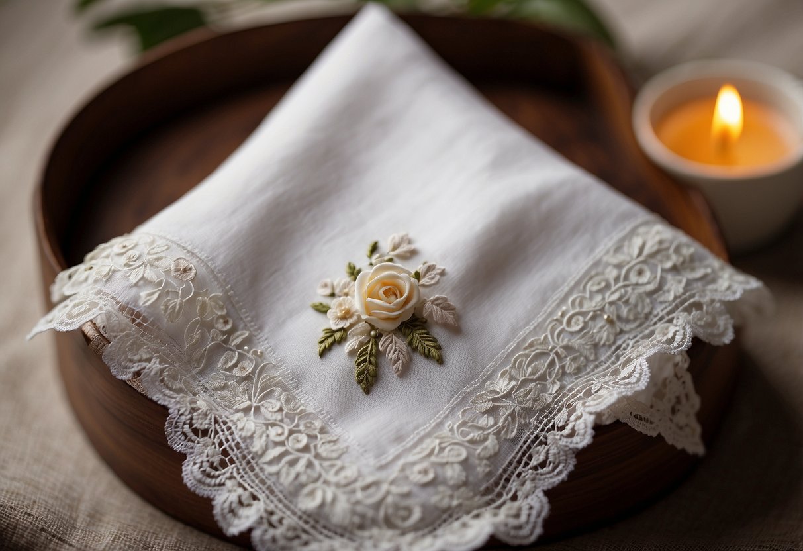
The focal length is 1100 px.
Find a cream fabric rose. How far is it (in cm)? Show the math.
Pixel: (386, 295)
Edges: (371, 324), (402, 266)
Size in the image = sqrt((402 - 371)^2 + (324 - 266)^2) = 66 px
True size ≈ 1.8 cm
Depth = focal length * true size / size in the image = 1100 * 1.8 / 66 = 30.0 cm
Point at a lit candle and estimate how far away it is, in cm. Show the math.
Pixel: (727, 131)
Edges: (655, 124), (798, 138)
Size in the image = sqrt((798 - 655)^2 + (138 - 124)^2) = 144 px
True size ≈ 5.4 cm
Depth = focal length * true size / size in the image = 1100 * 5.4 / 144 = 41.2 cm
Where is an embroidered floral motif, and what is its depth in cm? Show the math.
Pixel: (384, 310)
Edges: (350, 353), (424, 263)
Size in the image = sqrt((424 - 350)^2 + (353 - 263)^2) = 117 px
True size ≈ 3.3 cm
Depth = focal length * true size / size in the image = 1100 * 3.3 / 117 = 31.0 cm
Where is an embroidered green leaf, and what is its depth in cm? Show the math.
Pixel: (366, 365)
Edges: (363, 391), (372, 337)
Size in the image = sqrt((372 - 363)^2 + (391 - 337)^2) = 55 px
True size ≈ 1.5 cm
Depth = focal length * true size / size in the image = 1100 * 1.5 / 55 = 30.0 cm
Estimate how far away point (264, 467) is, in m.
0.29
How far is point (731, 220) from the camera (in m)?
0.40
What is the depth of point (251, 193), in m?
0.34
